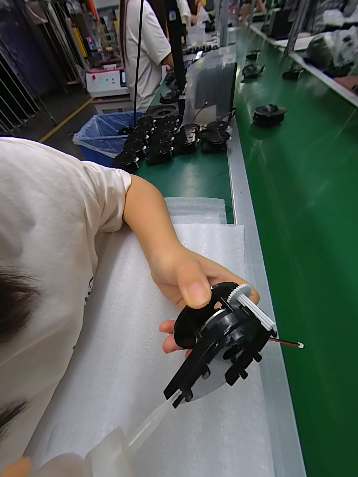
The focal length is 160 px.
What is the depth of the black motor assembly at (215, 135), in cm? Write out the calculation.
Edges: (215, 120), (215, 153)
Actual span ≈ 10.3 cm
Span in pixels = 153 − 120 = 33 px
Distance from the camera = focal length × actual span / span in pixels = 160 × 10.3 / 33 = 49.9 cm
